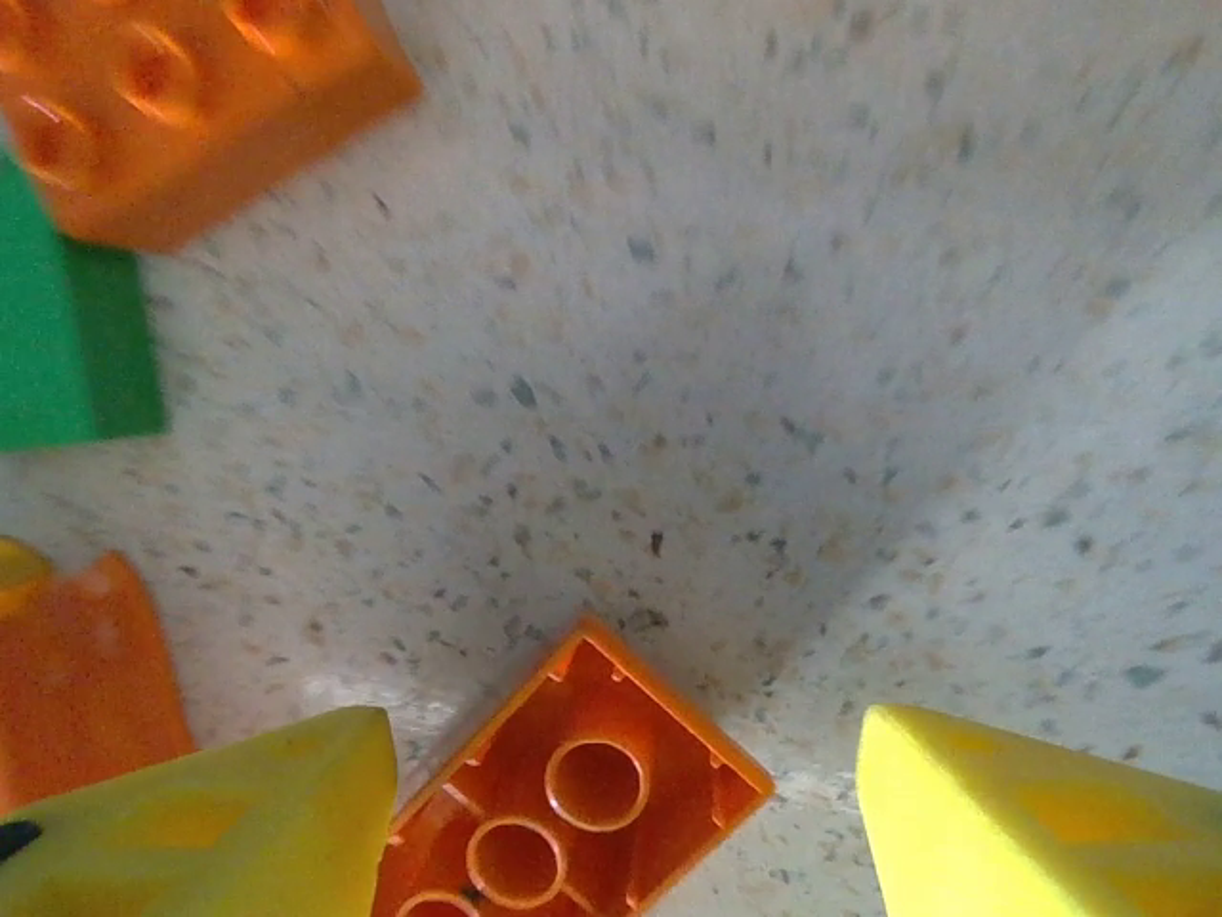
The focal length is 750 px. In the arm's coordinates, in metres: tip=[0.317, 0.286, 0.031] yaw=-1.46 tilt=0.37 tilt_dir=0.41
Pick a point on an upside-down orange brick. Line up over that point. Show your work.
Upside-down orange brick: at (573, 803)
Where the gripper would land: (626, 739)
Error right in the picture ≈ -0.006 m
Error up in the picture ≈ -0.006 m
Picture right, in the arm's axes = (cos(yaw), sin(yaw)) = (cos(-1.46), sin(-1.46)) = (0.111, -0.994)
Picture up, in the arm's axes = (-sin(yaw), cos(yaw)) = (0.994, 0.111)
Move = error right * picture right + error up * picture up = -0.006 * (0.111, -0.994) + (-0.006) * (0.994, 0.111) = (-0.007, 0.005) m
New position = tip + move = (0.317, 0.286) + (-0.007, 0.005) = (0.310, 0.291) m
Distance to move = sqrt((-0.007)^2 + 0.005^2) = 0.009 m
Lined up before the move (within 0.02 m)? 0.009 < 0.02, so yes
